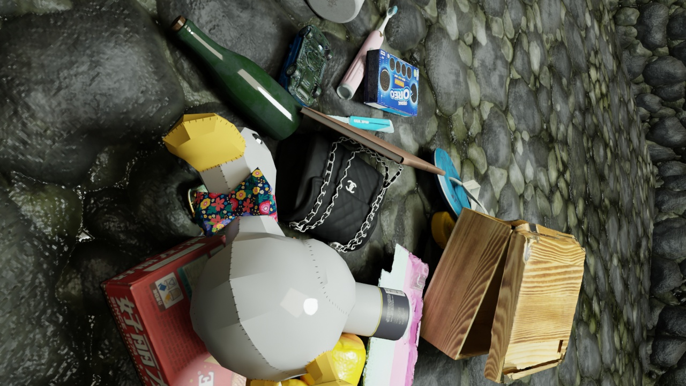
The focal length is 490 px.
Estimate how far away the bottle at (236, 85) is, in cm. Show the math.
Endpoints: (175, 18), (295, 131)
True size ≈ 18.5 cm
Size in pixels = √((295 - 175)² + (131 - 18)²) = 165 px
Distance from the camera = focal length · true size / size in pixels = 490 · 18.5 / 165 = 54.9 cm
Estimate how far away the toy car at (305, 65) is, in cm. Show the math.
Endpoints: (317, 28), (295, 99)
True size ≈ 9.7 cm
Size in pixels = √((317 - 295)² + (99 - 28)²) = 74 px
Distance from the camera = focal length · true size / size in pixels = 490 · 9.7 / 74 = 64.2 cm
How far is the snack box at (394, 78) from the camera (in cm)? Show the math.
Endpoints: (390, 53), (390, 112)
True size ≈ 9.6 cm
Size in pixels = 112 - 53 = 59 px
Distance from the camera = focal length · true size / size in pixels = 490 · 9.6 / 59 = 79.7 cm
